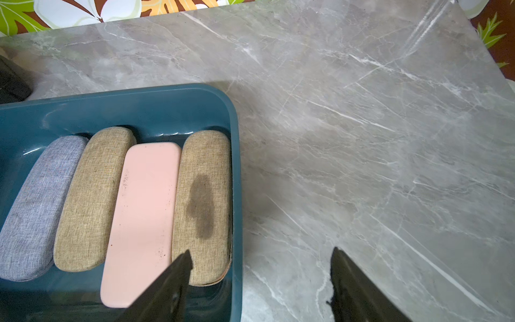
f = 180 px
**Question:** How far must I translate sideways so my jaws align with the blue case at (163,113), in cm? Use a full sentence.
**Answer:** For the fingers to line up with the blue case at (163,113), the hand should shift 12.1cm to the left.

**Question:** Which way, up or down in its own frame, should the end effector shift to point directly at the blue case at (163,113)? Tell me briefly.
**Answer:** Go up.

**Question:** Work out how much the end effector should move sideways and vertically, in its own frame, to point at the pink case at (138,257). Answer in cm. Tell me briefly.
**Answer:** The gripper should go 12.3cm to the left and 7.9cm down.

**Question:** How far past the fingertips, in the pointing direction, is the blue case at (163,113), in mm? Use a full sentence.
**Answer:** Along the tool axis, the blue case at (163,113) sits beyond the tool tip by 170mm.

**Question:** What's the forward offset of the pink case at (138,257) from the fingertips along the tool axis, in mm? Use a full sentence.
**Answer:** The forward distance from the fingertips along the tool axis to the pink case at (138,257) is 61mm.

